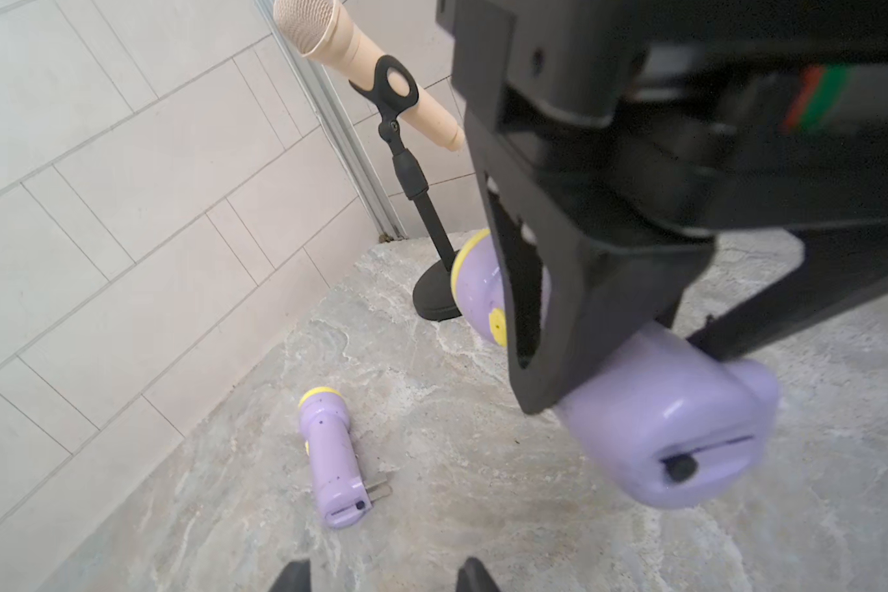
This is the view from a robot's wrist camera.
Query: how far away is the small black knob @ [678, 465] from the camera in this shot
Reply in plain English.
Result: Maybe 0.102m.
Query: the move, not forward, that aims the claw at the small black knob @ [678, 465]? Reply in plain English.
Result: Move 0.068m to the right and 0.015m up to align with the small black knob @ [678, 465].
